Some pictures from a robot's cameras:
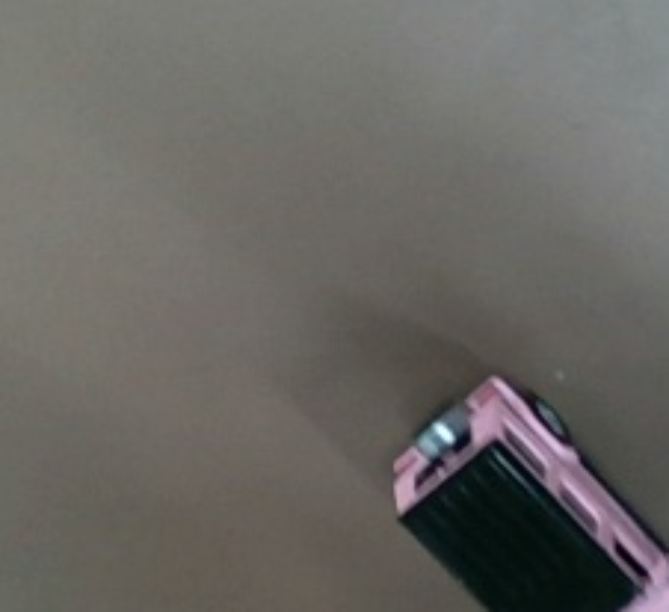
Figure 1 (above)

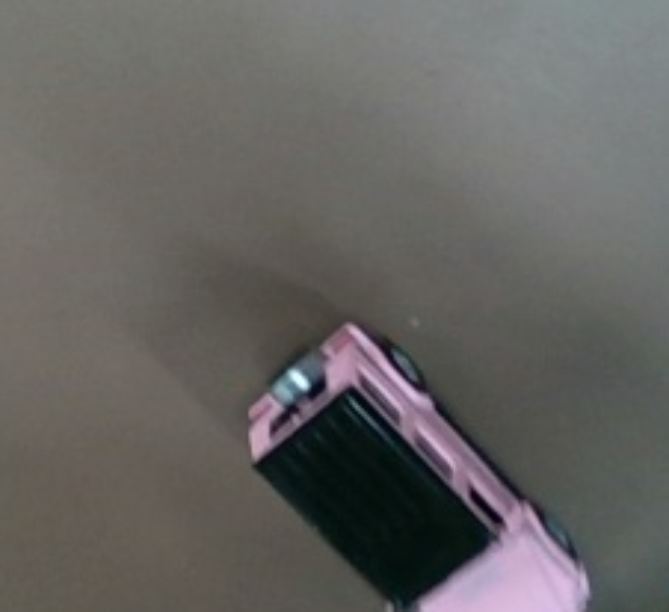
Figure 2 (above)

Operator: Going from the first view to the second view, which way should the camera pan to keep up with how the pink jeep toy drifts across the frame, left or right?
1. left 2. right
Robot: 1.
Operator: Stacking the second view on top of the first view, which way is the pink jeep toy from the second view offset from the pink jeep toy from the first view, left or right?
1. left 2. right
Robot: 1.
